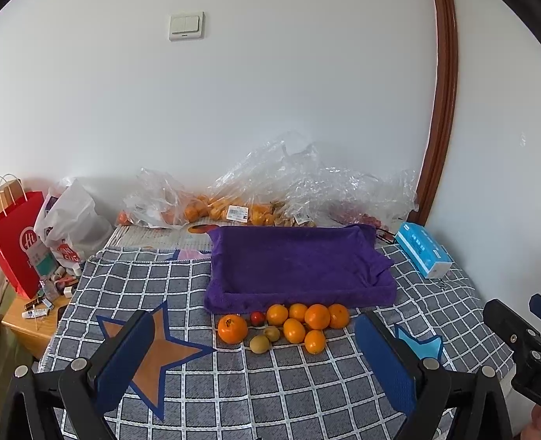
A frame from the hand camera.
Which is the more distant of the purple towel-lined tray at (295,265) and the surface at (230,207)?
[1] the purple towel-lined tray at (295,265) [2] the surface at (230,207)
2
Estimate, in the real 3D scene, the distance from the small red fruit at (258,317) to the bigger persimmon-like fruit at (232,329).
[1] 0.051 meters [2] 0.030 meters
1
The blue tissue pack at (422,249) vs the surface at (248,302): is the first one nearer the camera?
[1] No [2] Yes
1
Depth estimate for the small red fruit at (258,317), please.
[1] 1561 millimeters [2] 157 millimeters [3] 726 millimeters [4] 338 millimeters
4
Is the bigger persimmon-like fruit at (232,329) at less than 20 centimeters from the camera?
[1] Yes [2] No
2
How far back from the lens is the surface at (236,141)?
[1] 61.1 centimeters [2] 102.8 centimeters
1
